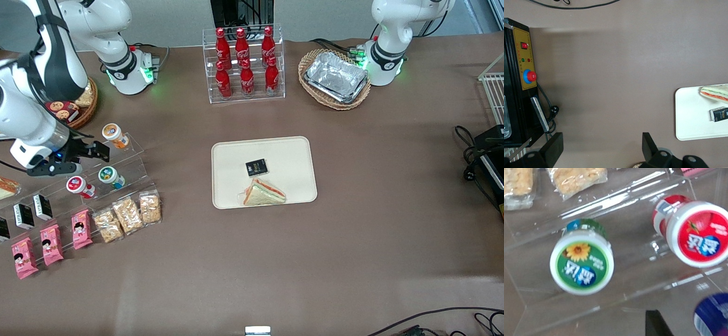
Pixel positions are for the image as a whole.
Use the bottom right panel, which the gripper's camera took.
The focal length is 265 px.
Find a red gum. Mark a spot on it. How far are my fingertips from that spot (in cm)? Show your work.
Where the fingertips would meet: pixel (570, 313), depth ≈ 15.5 cm
Red gum: pixel (698, 232), depth ≈ 21.8 cm
Ahead = object depth - fingertip depth = 21.8 - 15.5 = 6.3 cm
Right of the fingertips ≈ 10.2 cm
Down from the fingertips ≈ -4.5 cm
Total distance = sqrt(ahead^2 + right^2 + down^2) = sqrt(6.3^2 + 10.2^2 + (-4.5)^2) = 12.8 cm
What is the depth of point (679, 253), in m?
0.22
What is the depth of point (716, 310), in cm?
22.8
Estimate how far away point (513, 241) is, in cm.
39.9
